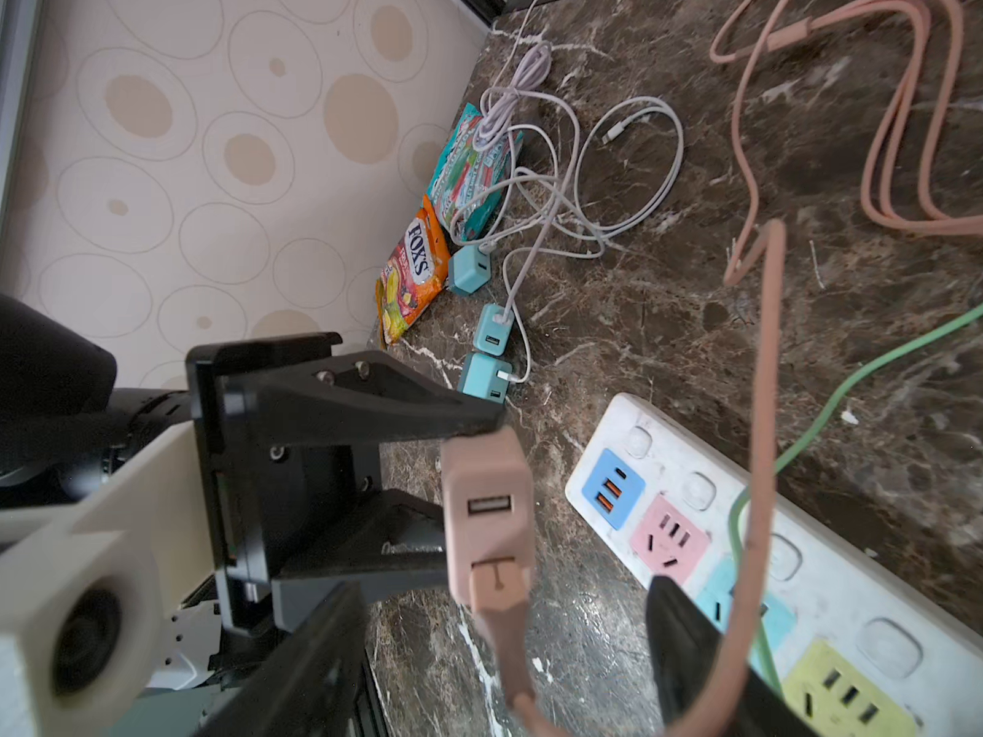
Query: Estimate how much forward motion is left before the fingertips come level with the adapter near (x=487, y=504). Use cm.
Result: 3
